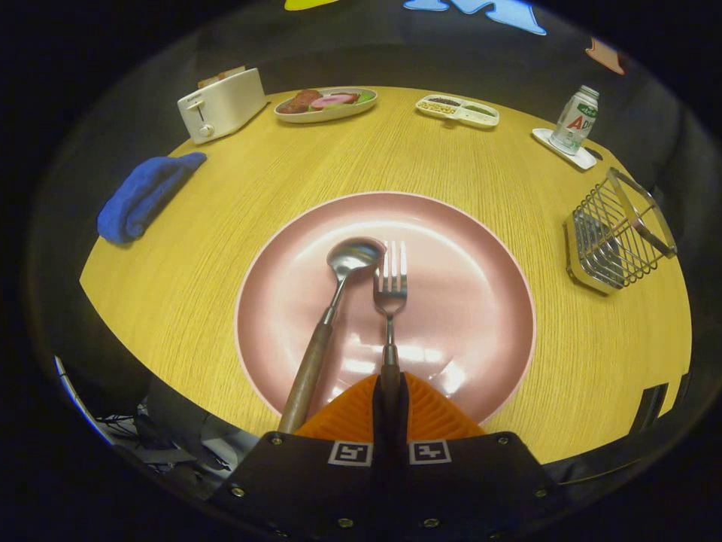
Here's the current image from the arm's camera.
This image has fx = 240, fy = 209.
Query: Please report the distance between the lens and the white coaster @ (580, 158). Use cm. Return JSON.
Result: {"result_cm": 28.1}
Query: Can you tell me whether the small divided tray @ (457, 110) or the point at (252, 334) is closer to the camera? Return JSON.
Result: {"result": "point at (252, 334)"}
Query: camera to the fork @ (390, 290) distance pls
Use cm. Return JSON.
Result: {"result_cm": 16.5}
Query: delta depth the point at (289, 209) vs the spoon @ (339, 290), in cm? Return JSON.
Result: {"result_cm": 6.5}
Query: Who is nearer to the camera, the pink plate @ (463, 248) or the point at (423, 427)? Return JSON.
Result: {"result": "point at (423, 427)"}
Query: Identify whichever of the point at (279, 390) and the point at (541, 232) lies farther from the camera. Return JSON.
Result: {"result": "point at (541, 232)"}
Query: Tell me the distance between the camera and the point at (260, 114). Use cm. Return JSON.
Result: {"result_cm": 38.6}
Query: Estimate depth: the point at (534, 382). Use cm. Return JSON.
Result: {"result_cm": 12.6}
